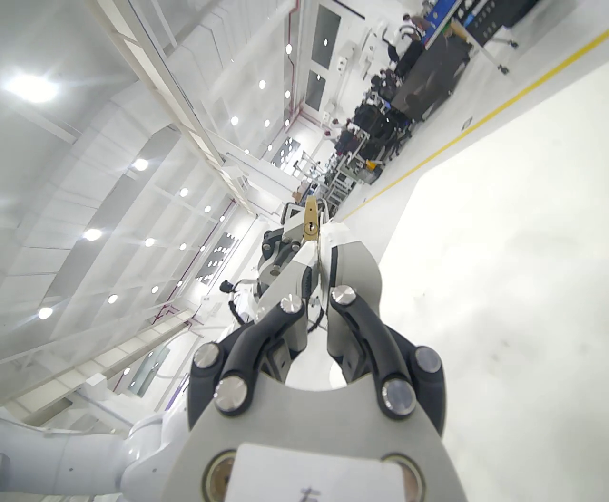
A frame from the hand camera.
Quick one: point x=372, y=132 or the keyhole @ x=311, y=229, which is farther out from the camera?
Point x=372, y=132.

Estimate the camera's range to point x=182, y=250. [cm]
About 571.5 cm.

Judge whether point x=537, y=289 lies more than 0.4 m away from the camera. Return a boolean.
False

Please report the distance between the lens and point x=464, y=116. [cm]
About 223.2 cm.

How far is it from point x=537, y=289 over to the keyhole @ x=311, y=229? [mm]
About 233 mm.

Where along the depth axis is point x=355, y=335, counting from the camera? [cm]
About 7.8 cm.

